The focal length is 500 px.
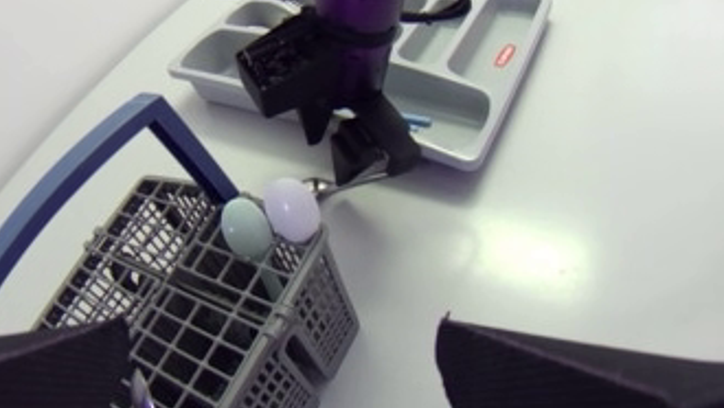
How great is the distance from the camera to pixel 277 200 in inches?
9.39

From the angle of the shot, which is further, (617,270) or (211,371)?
(617,270)

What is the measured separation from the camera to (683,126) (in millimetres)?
402

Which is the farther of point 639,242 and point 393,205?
point 393,205

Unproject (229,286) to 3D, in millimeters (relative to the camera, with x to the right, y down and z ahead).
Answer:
(-67, 42, 245)

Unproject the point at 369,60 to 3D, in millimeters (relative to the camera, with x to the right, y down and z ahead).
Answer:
(7, -93, 314)

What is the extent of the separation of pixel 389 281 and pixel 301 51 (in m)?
0.177

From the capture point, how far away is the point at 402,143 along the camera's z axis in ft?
1.059

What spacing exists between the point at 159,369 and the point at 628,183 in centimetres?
37.5

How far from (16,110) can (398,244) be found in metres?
0.543

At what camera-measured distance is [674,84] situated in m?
0.437

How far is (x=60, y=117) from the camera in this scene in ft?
2.029

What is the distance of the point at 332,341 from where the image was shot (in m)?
0.309

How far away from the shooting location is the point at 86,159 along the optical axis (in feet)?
0.608

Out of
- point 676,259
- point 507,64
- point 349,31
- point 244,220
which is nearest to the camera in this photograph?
point 244,220

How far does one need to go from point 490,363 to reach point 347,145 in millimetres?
270

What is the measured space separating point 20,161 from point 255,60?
493mm

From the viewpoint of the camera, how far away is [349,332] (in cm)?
33.1

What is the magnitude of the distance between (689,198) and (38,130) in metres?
0.776

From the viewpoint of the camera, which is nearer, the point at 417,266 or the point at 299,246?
the point at 299,246

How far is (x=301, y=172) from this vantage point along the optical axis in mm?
454

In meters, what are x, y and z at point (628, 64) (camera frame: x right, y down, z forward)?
(0.290, -0.145, 0.464)

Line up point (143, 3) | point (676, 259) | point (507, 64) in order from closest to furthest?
point (676, 259) < point (507, 64) < point (143, 3)
